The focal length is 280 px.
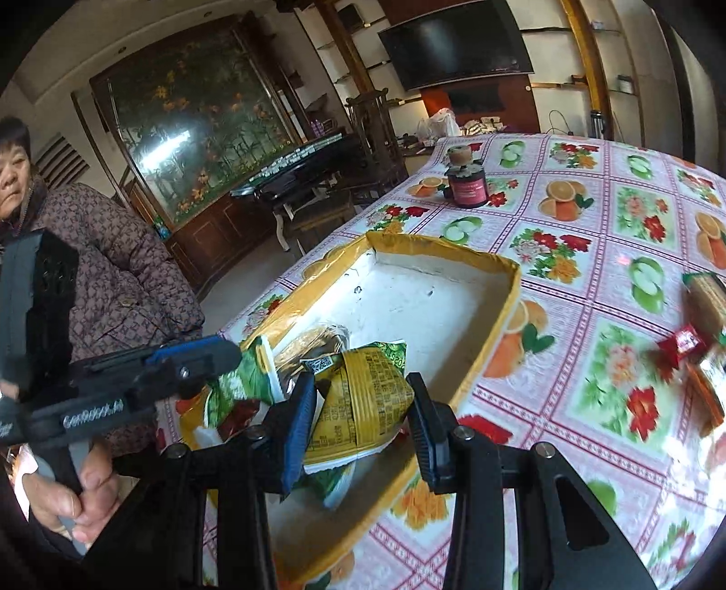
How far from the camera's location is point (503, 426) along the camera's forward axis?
0.16 metres

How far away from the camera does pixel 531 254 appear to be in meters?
0.26

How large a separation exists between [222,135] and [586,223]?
10.289ft

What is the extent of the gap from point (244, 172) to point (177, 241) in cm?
101.3

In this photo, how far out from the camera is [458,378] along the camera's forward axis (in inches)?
7.79

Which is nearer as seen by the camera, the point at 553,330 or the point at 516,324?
the point at 553,330

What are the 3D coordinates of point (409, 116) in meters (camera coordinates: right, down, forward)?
(0.498, -1.871, 2.255)

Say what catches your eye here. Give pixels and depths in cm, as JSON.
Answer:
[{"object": "patterned jacket", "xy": [118, 272], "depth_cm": 40.0}, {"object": "crumpled yellow packet", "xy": [368, 404], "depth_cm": 9.7}, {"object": "cork lid", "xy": [459, 156], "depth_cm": 32.1}, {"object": "green snack packet", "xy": [245, 381], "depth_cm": 15.8}]

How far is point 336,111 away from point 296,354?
3.31 m

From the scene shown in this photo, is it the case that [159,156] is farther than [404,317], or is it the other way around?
[159,156]

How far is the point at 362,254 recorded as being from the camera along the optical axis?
1.056 feet

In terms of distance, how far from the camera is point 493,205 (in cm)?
35.4

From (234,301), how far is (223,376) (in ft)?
7.14

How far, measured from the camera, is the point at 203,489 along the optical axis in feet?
0.20

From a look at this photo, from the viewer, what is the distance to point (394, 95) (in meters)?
2.14

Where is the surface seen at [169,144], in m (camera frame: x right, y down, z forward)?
(-1.879, -1.623, 1.957)

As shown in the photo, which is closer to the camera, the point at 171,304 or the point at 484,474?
the point at 484,474

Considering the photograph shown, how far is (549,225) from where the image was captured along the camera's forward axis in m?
0.28
